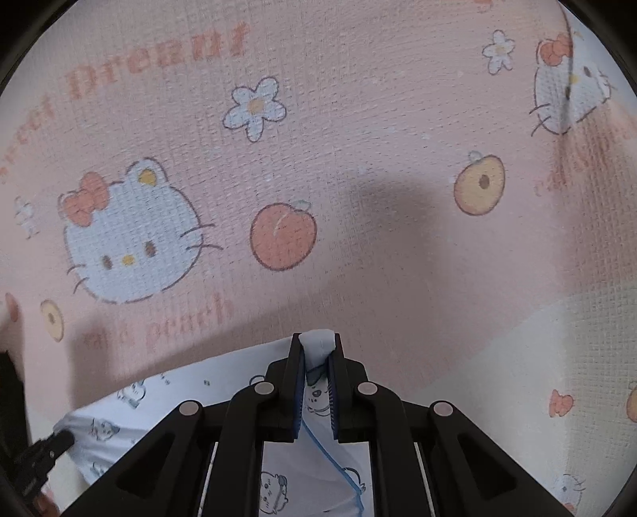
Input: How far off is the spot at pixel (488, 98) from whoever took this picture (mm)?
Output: 172
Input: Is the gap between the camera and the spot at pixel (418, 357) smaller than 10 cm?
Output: Nope
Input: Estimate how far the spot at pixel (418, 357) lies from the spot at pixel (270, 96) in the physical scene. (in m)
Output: 0.269
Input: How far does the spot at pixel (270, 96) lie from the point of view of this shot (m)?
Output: 0.180
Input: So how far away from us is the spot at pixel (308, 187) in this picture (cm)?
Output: 23.1
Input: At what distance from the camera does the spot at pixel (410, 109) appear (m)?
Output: 0.201
